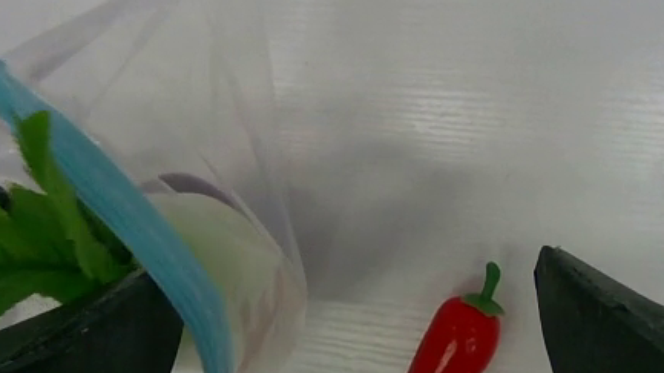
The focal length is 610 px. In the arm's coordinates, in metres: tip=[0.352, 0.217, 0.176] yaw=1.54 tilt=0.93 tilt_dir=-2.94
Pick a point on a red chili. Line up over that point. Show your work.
Red chili: at (459, 344)
Going straight down, the gripper lands at: (464, 234)
Error right in the picture ≈ 0.001 m
Error up in the picture ≈ -0.047 m
Picture right, in the arm's axes = (cos(yaw), sin(yaw)) = (cos(1.54), sin(1.54)) = (0.031, 1.000)
Picture up, in the arm's axes = (-sin(yaw), cos(yaw)) = (-1.000, 0.031)
Move = error right · picture right + error up · picture up = 0.001 · (0.031, 1.000) + (-0.047) · (-1.000, 0.031) = (0.047, 0.000) m
New position = tip + move = (0.352, 0.217) + (0.047, 0.000) = (0.399, 0.217) m
Distance to move = √(0.047² + 0.000²) = 0.047 m
Lined up already (within 0.02 m)? 0.047 ≥ 0.02, so no
